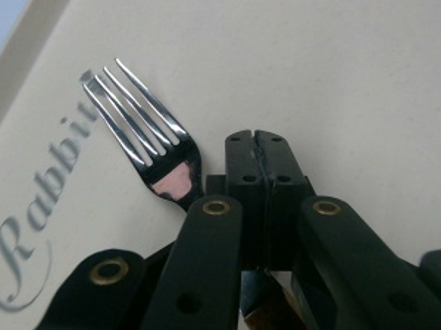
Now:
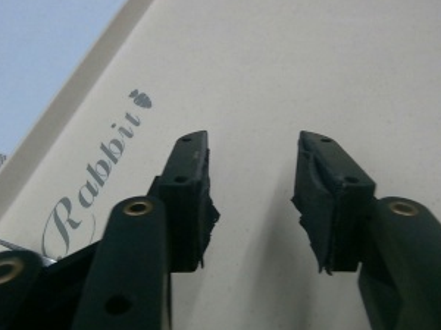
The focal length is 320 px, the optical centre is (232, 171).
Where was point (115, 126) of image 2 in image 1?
[65, 122]
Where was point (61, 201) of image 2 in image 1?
[6, 222]
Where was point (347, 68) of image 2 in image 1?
[356, 43]
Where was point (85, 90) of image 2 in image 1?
[23, 71]
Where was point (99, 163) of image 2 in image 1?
[49, 171]
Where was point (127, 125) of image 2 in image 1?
[80, 120]
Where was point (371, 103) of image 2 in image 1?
[388, 93]
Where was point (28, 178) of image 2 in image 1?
out of view
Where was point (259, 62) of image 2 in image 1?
[243, 33]
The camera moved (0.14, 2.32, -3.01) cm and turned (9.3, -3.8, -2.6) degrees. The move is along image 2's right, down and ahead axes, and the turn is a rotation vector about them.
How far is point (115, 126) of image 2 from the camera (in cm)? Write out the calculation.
Same point in image 1: (65, 122)
Lens distortion: small
With the camera's turn undone = (65, 122) rotated by (-9.3, 3.8, 2.6) degrees = (94, 168)
Shift in y = 168 − 126 = 42 px
Pixels from centre = 168 − 171 = -3 px
Depth = (focal length × move down − pixels from centre × move ahead) ÷ shift = (320 × 2.32 − (-3) × (-3.01)) ÷ 42 = (742.4 − 9.03) ÷ 42 = 733.37 ÷ 42 = 17.5 cm
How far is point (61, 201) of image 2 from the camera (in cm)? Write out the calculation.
Same point in image 1: (6, 222)
Lens distortion: small
With the camera's turn undone = (6, 222) rotated by (-9.3, 3.8, 2.6) degrees = (26, 264)
Shift in y = 264 − 201 = 63 px
Pixels from centre = 264 − 171 = 93 px
Depth = (focal length × move down − pixels from centre × move ahead) ÷ shift = (320 × 2.32 − 93 × (-3.01)) ÷ 63 = (742.4 − (-279.93)) ÷ 63 = 1022.33 ÷ 63 = 16.2 cm
